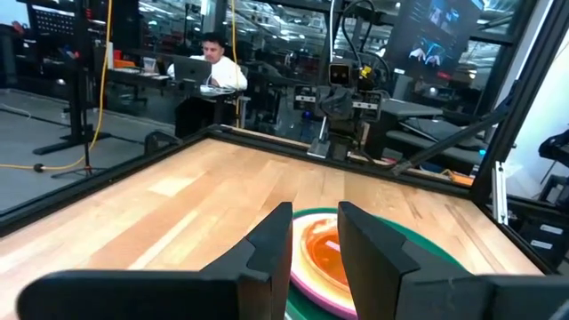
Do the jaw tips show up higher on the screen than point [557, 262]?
yes

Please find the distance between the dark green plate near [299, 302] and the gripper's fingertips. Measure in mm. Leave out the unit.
205

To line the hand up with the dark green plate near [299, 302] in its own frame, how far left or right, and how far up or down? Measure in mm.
right 1 and down 167

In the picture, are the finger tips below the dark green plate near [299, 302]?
no

